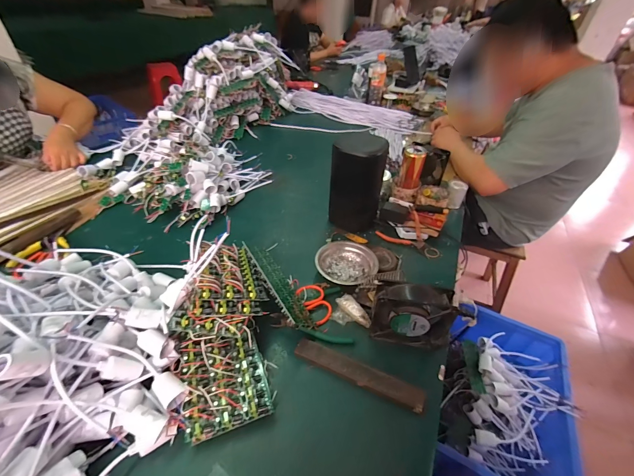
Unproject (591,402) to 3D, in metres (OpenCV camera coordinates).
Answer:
(1.218, 0.731, 1.287)

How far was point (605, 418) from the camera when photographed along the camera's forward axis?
49.24 inches

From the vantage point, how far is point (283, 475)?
14.50 inches

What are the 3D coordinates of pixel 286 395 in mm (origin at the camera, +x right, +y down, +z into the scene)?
(-46, 237, 437)

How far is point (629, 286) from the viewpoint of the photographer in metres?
1.928

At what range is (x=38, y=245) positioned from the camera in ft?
2.127

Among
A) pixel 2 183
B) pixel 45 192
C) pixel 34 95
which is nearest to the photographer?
pixel 45 192

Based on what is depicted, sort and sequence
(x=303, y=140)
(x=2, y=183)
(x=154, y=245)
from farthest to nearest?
(x=303, y=140) → (x=2, y=183) → (x=154, y=245)

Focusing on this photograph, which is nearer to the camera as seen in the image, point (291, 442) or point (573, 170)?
point (291, 442)

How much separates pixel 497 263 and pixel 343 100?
1238 millimetres

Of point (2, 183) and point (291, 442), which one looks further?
point (2, 183)

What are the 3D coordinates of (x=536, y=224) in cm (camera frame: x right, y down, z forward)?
(79.6, -4.7, 105.3)

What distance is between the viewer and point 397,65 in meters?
2.433

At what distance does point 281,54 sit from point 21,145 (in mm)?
1021

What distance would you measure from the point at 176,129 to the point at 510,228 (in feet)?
4.162

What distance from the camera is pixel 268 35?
1300mm

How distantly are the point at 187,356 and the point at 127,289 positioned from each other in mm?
183

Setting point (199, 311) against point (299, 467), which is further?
point (199, 311)

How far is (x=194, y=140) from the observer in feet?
2.744

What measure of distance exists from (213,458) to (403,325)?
0.326m

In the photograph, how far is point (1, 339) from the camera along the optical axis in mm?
340

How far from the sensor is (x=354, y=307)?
1.749ft

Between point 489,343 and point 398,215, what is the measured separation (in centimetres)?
47.3
